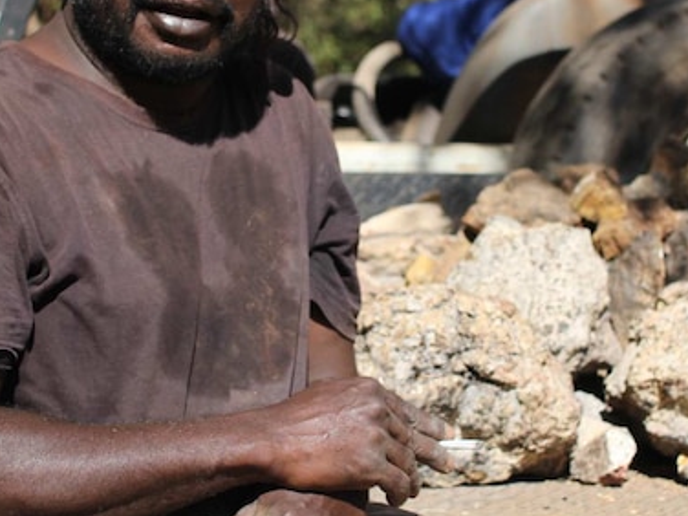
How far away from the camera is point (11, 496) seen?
5.07 feet

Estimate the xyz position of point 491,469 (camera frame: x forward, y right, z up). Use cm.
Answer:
(221, 20, -29)

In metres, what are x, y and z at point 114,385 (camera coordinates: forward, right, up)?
(1.69, -0.24, -0.13)

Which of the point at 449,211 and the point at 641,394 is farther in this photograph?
the point at 449,211

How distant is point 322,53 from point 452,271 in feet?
44.2

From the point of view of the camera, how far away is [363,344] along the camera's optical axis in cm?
224

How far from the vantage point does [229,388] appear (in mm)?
1783

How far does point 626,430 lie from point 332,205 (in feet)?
2.05

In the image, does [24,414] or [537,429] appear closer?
[24,414]

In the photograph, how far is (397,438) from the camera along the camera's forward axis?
5.69ft

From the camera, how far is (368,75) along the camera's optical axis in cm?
482

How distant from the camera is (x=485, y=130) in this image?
13.0ft

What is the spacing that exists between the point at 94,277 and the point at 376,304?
26.8 inches

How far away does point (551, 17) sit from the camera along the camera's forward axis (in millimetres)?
3904

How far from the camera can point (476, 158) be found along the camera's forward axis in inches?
130

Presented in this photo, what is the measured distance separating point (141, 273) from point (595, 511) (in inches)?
28.2

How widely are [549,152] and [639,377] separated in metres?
0.99

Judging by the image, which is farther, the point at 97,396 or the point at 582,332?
the point at 582,332

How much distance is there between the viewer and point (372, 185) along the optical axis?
297 cm

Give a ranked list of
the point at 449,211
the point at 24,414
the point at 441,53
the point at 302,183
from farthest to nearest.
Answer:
the point at 441,53 → the point at 449,211 → the point at 302,183 → the point at 24,414

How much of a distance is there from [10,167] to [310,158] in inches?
17.8

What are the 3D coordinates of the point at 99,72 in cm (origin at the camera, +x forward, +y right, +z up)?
(182, -28, 21)

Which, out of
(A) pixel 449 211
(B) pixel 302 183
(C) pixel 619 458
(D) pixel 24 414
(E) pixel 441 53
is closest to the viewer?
(D) pixel 24 414
